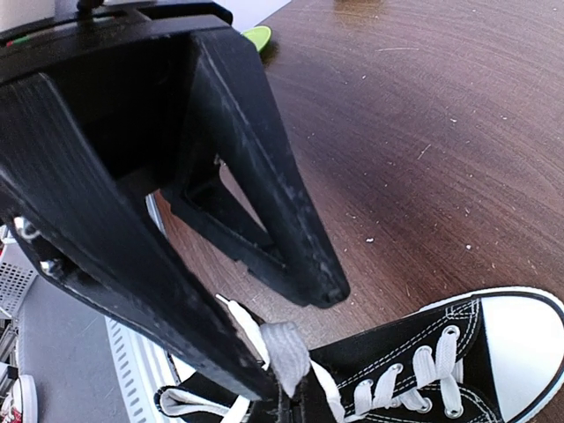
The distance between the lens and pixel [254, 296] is 9in.
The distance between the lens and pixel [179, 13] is 3in.
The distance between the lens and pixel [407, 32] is 12in.
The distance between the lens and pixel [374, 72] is 12in.
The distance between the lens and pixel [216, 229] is 4in.
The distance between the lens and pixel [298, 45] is 16in.
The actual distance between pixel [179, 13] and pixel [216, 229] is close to 3in.
